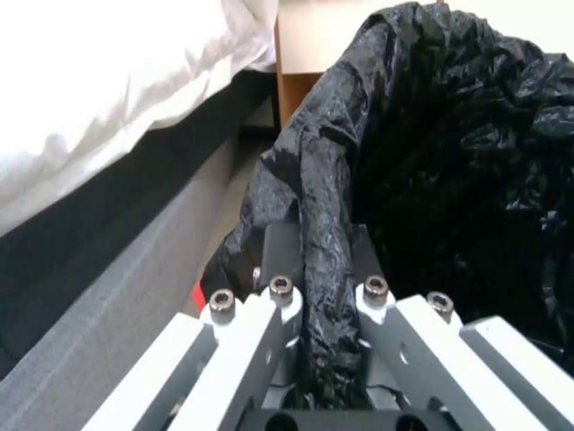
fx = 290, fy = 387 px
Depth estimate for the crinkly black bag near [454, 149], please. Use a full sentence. The crinkly black bag near [454, 149] is at a depth of 17.3 cm.
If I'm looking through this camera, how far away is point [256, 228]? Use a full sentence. The distance from the camera to point [256, 228] comes out to 12.9 cm.
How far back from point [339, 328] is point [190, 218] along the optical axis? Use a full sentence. The depth of point [190, 218] minus the depth of point [339, 328] comes out to 53.4 cm.
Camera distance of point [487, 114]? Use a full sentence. The distance between the lens and point [487, 114] is 16.4 cm.
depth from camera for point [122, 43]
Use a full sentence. The depth of point [122, 43] is 34.5 cm.
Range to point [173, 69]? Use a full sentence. In this image, the depth of point [173, 69] is roughly 42.8 cm.
